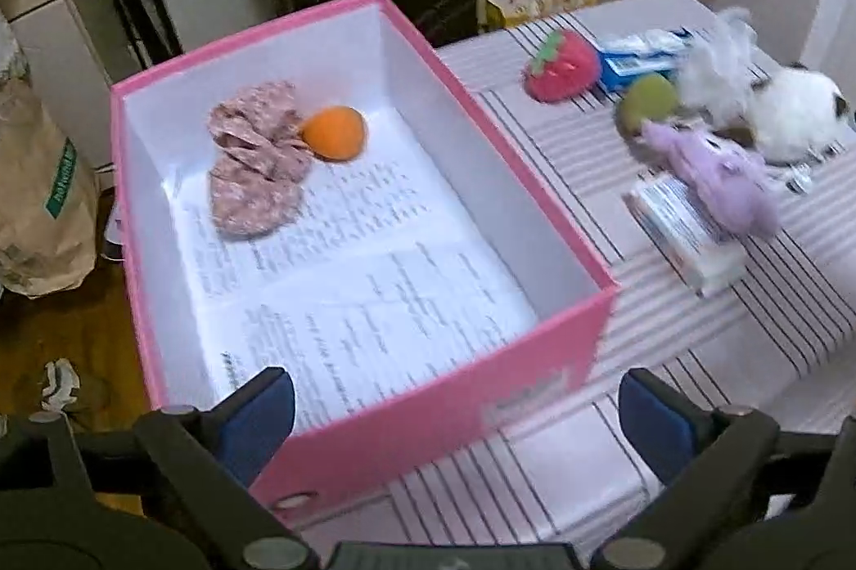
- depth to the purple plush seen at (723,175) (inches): 15
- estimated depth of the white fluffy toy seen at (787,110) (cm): 40
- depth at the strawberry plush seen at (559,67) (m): 0.47
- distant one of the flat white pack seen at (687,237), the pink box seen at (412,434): flat white pack
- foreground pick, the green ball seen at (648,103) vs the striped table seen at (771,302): striped table
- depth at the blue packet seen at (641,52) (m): 0.51
